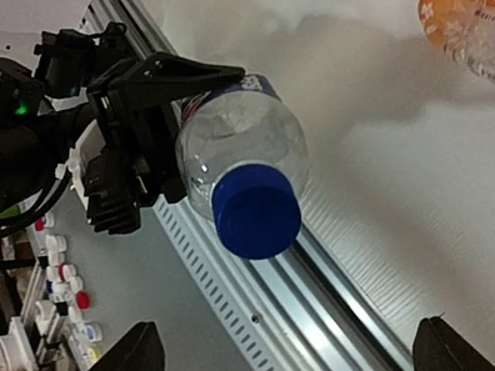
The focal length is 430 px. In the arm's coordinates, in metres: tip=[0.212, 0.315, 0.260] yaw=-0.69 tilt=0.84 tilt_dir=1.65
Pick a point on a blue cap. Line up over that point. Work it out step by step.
Blue cap: at (258, 211)
Spot straight below the gripper: (492, 225)
Error right in the picture ≈ -0.030 m
Error up in the picture ≈ 0.031 m
Picture right, in the arm's axes = (cos(yaw), sin(yaw)) = (cos(-0.69), sin(-0.69)) = (0.771, -0.637)
Picture up, in the arm's axes = (-sin(yaw), cos(yaw)) = (0.637, 0.771)
Move = error right × picture right + error up × picture up = -0.030 × (0.771, -0.637) + 0.031 × (0.637, 0.771) = (-0.003, 0.043) m
Goal = tip + move = (0.212, 0.315) + (-0.003, 0.043) = (0.209, 0.358) m
Distance to move = √((-0.003)² + 0.043²) = 0.043 m
Already lined up (within 0.02 m)? 0.043 ≥ 0.02, so no
